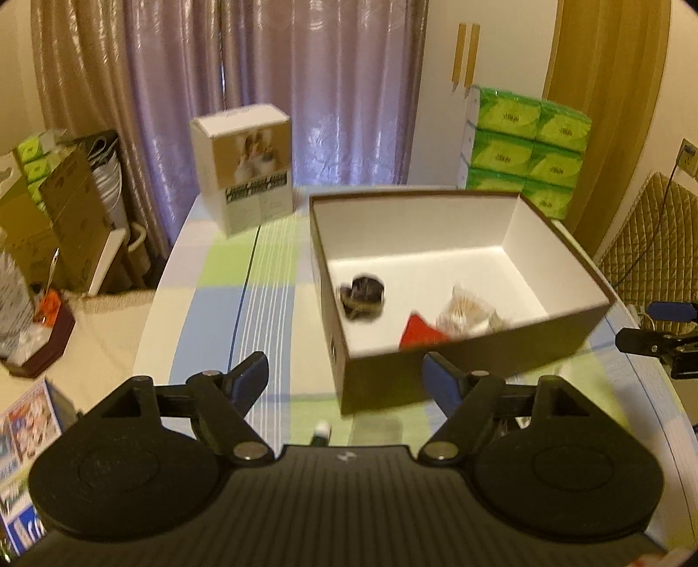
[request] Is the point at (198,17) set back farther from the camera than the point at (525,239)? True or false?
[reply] True
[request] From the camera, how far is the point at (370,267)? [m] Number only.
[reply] 0.489
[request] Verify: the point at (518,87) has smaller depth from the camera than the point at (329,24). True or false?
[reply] True
